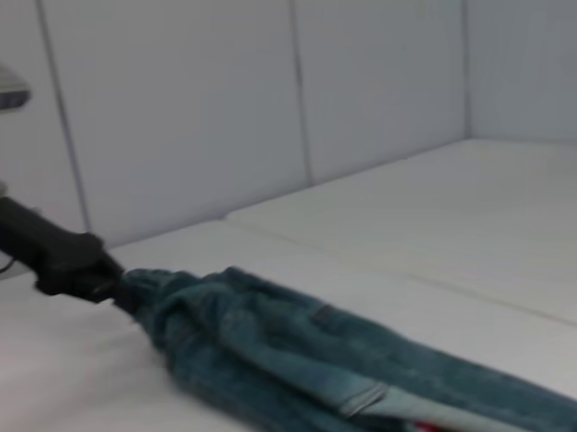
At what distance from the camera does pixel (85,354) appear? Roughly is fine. about 0.62 meters
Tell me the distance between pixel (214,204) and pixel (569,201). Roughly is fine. about 0.51 meters
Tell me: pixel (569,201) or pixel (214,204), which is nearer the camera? pixel (569,201)
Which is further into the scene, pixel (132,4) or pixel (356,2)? pixel (356,2)
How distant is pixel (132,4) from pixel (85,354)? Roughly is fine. about 0.49 meters
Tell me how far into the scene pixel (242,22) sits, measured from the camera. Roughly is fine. about 0.98 meters
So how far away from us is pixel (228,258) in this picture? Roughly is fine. about 0.83 meters
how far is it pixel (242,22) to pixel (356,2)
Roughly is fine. about 0.22 meters
